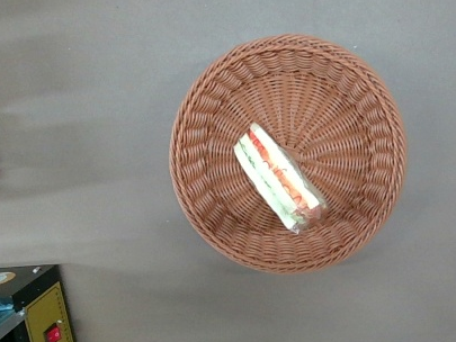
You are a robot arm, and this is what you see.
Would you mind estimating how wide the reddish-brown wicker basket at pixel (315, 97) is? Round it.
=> About 29 cm.
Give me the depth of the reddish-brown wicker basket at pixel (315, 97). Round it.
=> About 56 cm.
